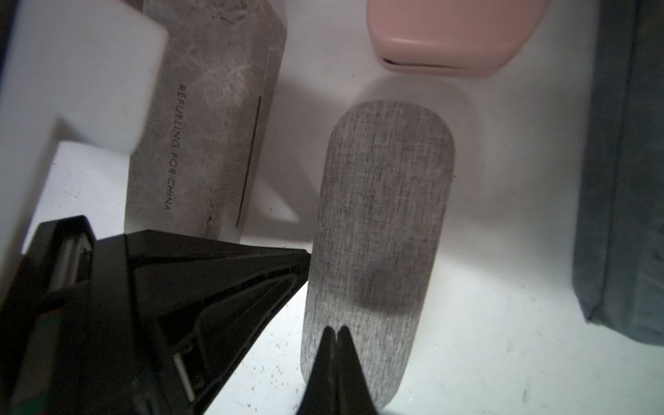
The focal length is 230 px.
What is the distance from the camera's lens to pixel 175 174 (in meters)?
0.13

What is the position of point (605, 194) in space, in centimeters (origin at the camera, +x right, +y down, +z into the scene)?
(12.0, -0.5, 10.2)

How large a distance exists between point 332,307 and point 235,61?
121 mm

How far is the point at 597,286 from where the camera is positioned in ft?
0.35

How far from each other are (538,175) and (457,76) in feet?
0.21

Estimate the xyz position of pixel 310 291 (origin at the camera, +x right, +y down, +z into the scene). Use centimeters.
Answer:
(-1.1, 3.9, 11.4)

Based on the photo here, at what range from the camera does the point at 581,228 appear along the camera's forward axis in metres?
0.12

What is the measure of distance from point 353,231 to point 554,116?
0.11 metres

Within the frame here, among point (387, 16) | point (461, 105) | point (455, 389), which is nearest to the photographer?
point (387, 16)

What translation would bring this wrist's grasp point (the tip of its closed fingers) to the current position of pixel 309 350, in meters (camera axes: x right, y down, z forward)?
(-0.012, 0.016, 0.020)

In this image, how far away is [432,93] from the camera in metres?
0.12

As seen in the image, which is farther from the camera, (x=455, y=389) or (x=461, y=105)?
(x=455, y=389)

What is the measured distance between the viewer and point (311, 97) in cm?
13.8

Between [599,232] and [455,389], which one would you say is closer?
[599,232]

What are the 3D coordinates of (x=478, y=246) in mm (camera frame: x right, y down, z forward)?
(82, 21, 131)

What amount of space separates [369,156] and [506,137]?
77mm

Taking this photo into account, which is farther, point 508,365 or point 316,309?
point 508,365

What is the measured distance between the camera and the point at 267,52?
0.12m

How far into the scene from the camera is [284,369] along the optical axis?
0.18m

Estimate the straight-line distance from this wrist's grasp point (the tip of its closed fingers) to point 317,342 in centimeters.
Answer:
2.2

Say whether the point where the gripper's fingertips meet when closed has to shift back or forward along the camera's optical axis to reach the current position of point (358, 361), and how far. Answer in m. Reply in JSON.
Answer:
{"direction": "back", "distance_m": 0.021}

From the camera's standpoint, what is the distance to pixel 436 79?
122 millimetres

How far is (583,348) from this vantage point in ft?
0.41

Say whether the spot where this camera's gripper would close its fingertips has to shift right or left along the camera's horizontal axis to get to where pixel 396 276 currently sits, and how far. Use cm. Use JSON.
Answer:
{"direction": "right", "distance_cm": 2.8}

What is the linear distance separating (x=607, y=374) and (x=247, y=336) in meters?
0.19

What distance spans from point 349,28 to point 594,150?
131 millimetres

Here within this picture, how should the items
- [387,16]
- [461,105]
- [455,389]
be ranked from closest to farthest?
[387,16] → [461,105] → [455,389]
